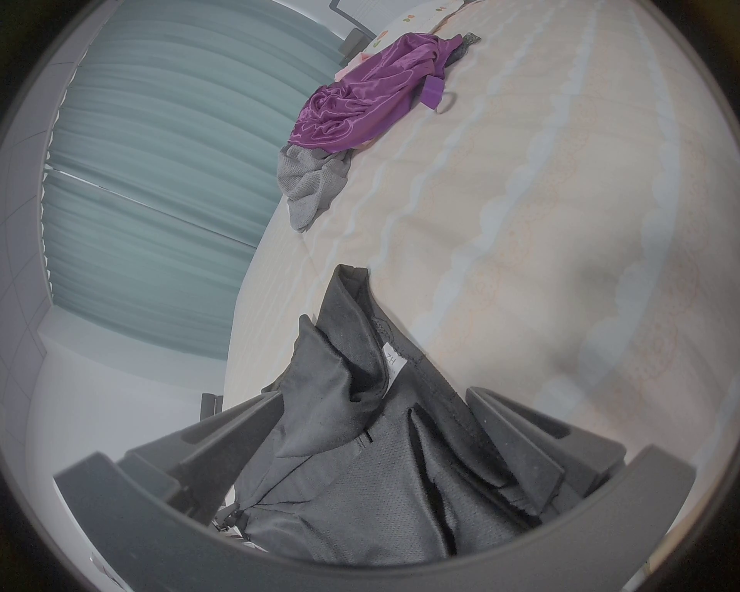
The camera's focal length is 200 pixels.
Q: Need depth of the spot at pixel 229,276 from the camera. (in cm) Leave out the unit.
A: 159.9
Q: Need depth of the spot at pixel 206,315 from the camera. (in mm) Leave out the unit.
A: 1752
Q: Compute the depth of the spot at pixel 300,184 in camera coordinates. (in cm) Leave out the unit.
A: 29.2
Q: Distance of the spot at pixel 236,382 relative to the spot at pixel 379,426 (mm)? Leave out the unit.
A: 595
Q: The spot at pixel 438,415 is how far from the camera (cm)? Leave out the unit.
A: 8.8
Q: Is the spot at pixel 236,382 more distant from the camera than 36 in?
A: Nope
